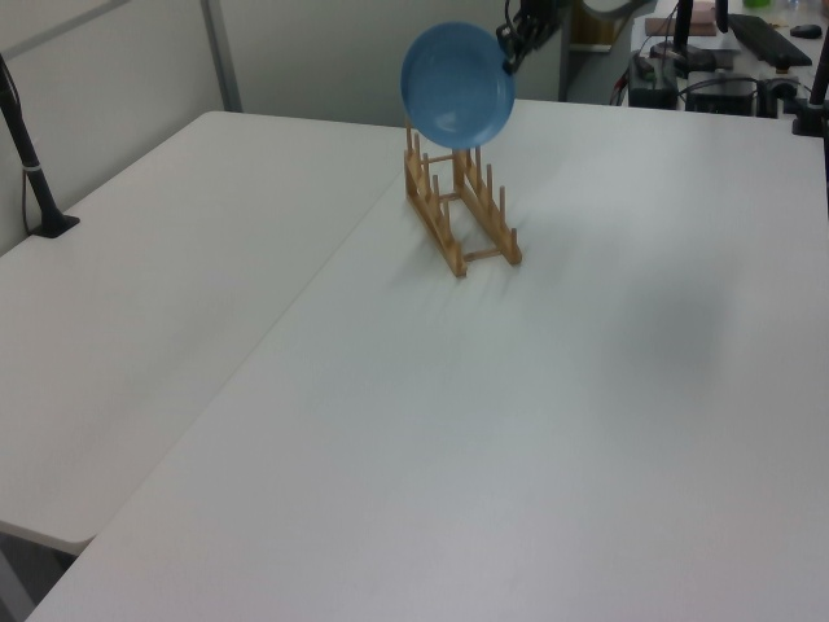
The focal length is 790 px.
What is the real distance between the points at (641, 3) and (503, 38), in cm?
26.3
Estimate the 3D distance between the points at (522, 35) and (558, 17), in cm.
6.3
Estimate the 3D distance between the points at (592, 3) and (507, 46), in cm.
22.3
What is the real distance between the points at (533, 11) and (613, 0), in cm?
20.1
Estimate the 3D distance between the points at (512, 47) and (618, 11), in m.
0.248
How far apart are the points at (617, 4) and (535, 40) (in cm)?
26.1
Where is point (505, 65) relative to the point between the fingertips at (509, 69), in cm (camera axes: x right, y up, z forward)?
-0.8, 0.1, -1.7
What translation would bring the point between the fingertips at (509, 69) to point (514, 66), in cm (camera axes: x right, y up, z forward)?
0.6, -0.2, -2.0
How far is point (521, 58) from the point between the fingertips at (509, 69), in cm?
3.2
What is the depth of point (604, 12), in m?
1.004
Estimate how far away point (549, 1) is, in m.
1.143
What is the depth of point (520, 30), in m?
1.195
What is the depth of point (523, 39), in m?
1.224
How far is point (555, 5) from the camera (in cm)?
114.8
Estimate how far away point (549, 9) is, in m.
1.154
